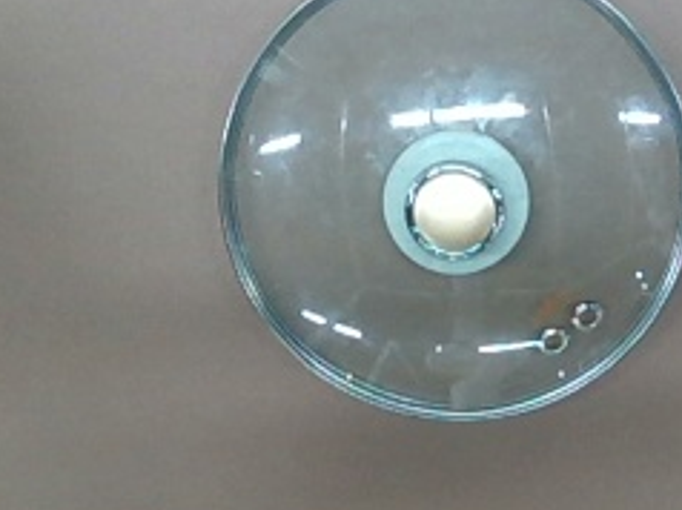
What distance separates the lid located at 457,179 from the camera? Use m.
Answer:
About 0.515 m
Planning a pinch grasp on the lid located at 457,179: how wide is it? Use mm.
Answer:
About 238 mm
